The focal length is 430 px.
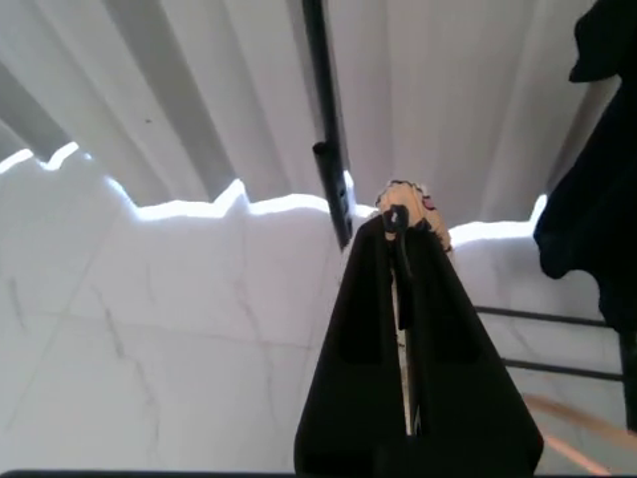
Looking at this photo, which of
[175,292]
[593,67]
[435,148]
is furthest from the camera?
[175,292]

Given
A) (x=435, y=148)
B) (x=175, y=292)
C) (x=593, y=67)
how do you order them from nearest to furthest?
(x=593, y=67), (x=435, y=148), (x=175, y=292)

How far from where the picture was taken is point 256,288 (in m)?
1.297

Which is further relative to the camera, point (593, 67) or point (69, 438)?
point (69, 438)

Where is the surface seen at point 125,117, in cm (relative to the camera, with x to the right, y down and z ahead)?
(-48.8, -30.9, 113.5)

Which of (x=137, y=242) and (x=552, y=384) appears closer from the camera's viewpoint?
(x=552, y=384)

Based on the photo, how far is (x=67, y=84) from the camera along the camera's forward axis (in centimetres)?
107.6

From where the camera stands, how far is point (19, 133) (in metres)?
1.464

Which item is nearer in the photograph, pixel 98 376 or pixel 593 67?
pixel 593 67

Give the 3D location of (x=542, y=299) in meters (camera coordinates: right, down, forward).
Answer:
(0.647, 0.175, 1.191)

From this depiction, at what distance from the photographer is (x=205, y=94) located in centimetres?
105.0

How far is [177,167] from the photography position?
4.271 feet

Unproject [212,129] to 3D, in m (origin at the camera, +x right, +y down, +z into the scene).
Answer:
(-0.280, -0.295, 1.187)

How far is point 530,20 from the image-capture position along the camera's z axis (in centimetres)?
73.1

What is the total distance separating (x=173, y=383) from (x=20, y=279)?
637 millimetres

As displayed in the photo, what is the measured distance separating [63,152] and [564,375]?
1.751 m

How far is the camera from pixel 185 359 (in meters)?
1.235

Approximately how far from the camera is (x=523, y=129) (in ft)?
3.174

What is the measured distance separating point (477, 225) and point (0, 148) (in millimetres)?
1612

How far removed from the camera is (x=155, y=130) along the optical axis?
1.171 m

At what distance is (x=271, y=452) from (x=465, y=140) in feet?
2.972

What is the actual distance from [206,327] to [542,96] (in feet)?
3.436

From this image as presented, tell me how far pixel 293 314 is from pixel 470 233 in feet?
1.909
